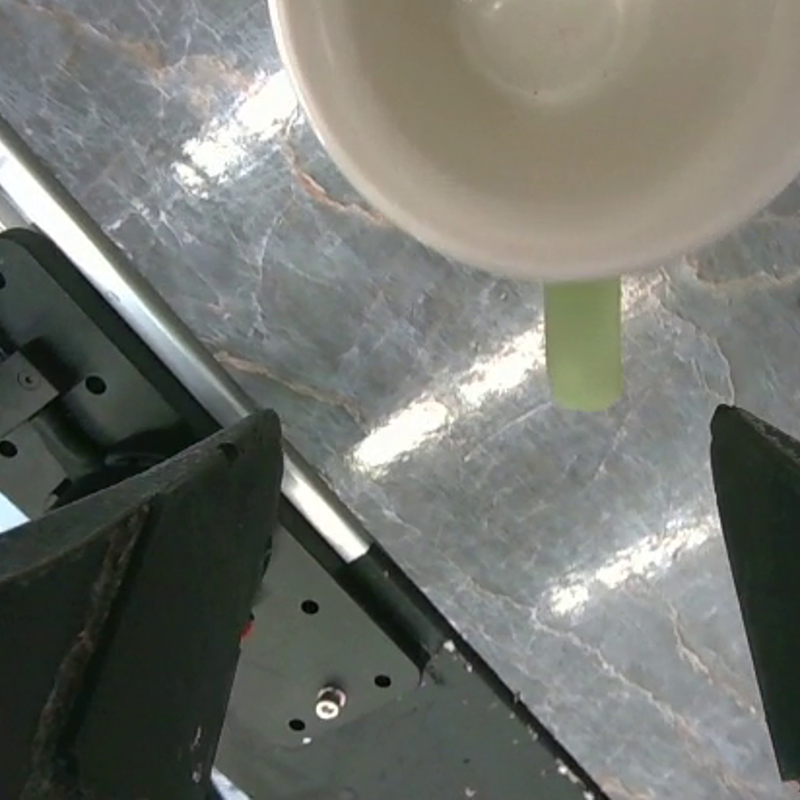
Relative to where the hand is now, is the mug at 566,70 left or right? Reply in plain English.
The lateral correction needed for the mug at 566,70 is to the right.
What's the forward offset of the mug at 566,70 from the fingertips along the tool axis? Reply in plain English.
Projected onto the approach axis, the distance from the fingertips to the mug at 566,70 comes to 95 mm.
